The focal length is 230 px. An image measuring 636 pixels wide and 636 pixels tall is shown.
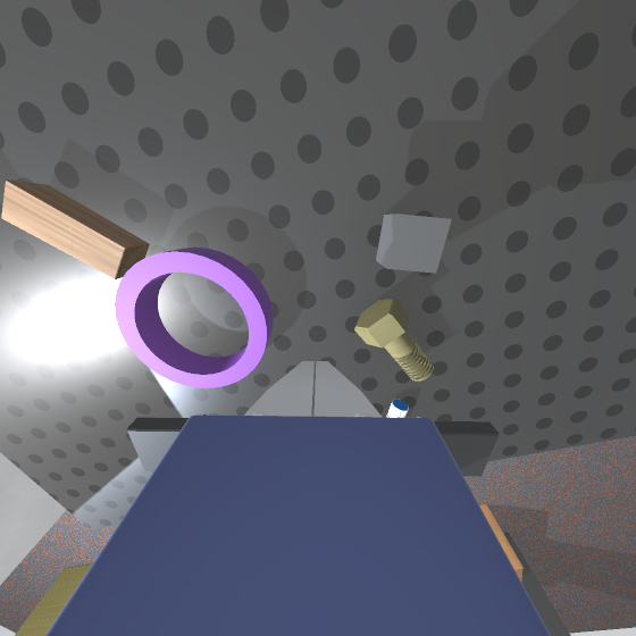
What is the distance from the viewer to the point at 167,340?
0.600 ft

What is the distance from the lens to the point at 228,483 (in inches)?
2.11

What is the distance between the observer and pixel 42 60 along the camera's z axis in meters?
0.12

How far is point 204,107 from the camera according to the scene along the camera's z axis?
0.432ft

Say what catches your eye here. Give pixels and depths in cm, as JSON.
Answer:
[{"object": "bolt", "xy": [388, 327], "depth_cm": 14.9}, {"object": "block", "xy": [412, 242], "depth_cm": 13.0}]

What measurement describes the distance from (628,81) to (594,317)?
0.14m

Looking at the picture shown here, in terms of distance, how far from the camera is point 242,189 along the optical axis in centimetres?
14.7

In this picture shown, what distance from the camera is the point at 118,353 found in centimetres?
19.5

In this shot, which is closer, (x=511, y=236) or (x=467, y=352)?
(x=511, y=236)

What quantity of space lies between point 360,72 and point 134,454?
14.37 inches

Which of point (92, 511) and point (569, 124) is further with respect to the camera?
point (92, 511)

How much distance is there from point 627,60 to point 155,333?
32.2 centimetres

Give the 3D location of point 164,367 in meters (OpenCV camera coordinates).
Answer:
(-0.112, 0.036, 0.171)

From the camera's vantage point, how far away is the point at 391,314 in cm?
14.7

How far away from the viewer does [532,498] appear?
1605 mm

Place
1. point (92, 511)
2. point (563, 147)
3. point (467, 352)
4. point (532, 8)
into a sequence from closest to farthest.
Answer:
point (532, 8) < point (563, 147) < point (467, 352) < point (92, 511)

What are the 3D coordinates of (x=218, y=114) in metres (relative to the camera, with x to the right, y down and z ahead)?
(-0.056, -0.115, 0.133)

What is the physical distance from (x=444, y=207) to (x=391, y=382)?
13.8cm
